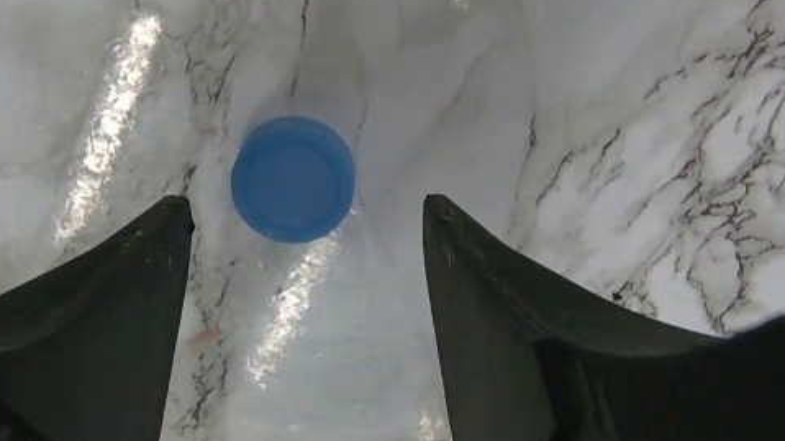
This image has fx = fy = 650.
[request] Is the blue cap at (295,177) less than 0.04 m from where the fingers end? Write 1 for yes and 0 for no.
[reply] 1
